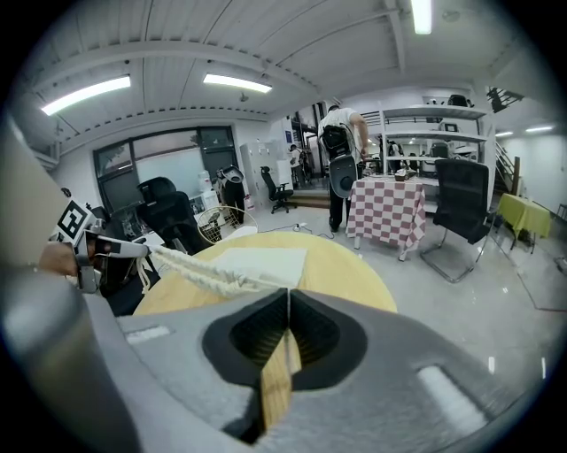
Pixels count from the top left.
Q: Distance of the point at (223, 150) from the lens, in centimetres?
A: 342.7 cm or so.
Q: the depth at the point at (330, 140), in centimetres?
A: The point at (330, 140) sits about 132.9 cm away.
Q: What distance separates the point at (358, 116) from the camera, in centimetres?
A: 107.9 cm from the camera.
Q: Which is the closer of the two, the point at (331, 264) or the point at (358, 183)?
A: The point at (331, 264).
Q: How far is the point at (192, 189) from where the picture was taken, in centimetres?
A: That's 305.1 cm.
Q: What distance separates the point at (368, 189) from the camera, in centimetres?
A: Close to 112.9 cm.
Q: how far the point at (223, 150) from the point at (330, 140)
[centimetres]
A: I'd say 334.8 cm.
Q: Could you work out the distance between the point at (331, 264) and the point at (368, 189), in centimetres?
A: Somewhere around 113.4 cm.
